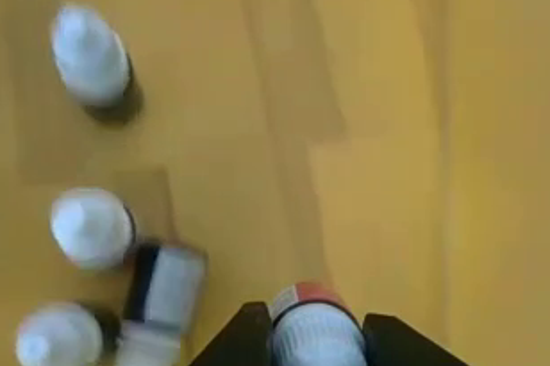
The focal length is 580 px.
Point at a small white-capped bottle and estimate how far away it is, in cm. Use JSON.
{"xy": [93, 220], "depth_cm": 13.2}
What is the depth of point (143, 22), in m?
0.183
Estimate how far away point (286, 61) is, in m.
0.185
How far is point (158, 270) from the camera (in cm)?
15.2
